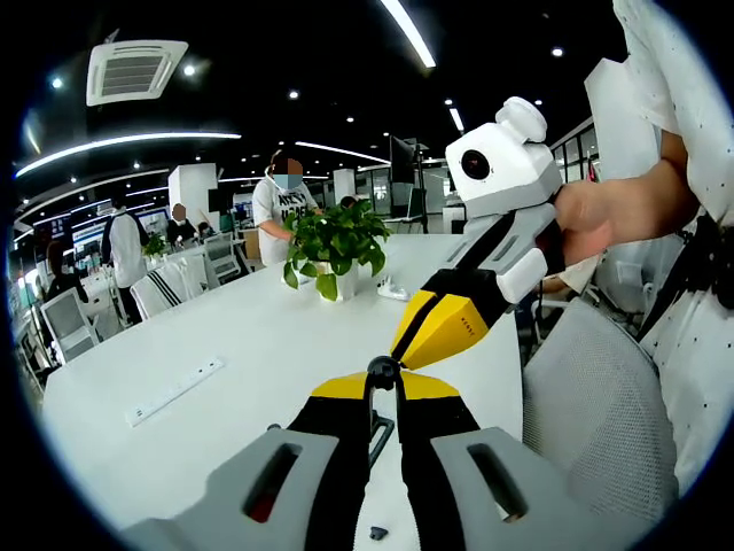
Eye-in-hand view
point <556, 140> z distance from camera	133.0 inches
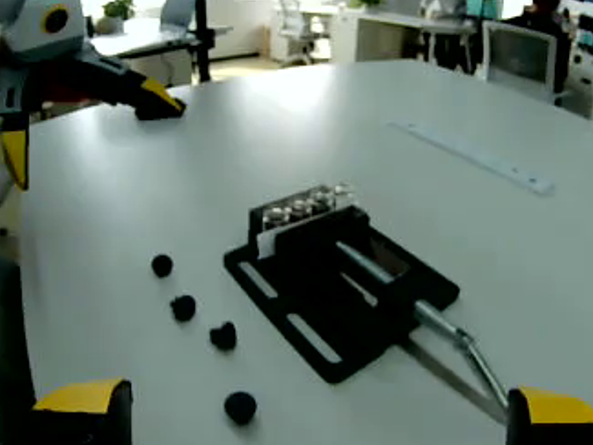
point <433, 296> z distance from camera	11.2 inches
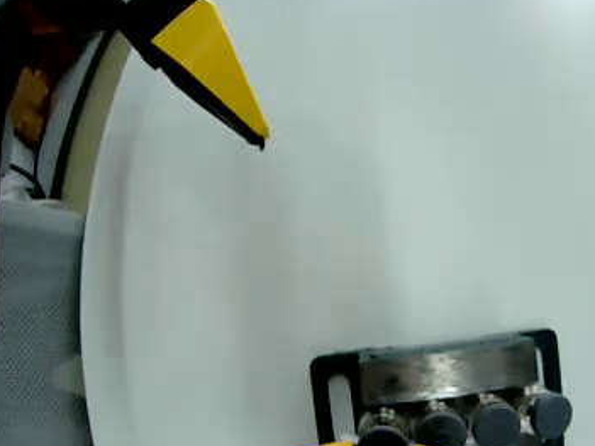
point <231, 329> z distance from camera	8.0 inches
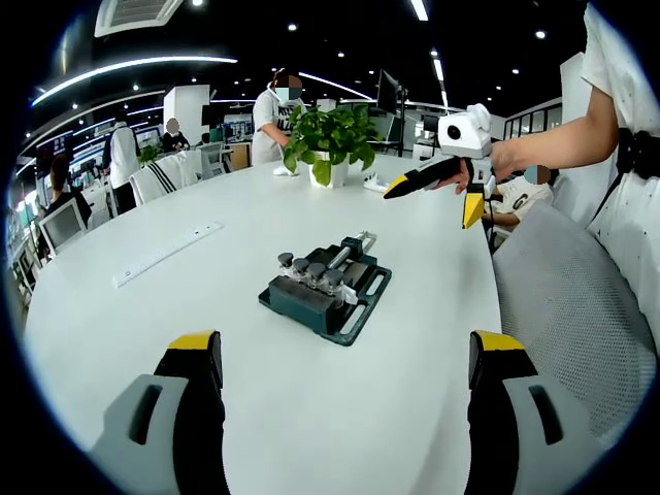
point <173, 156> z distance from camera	30.4 inches
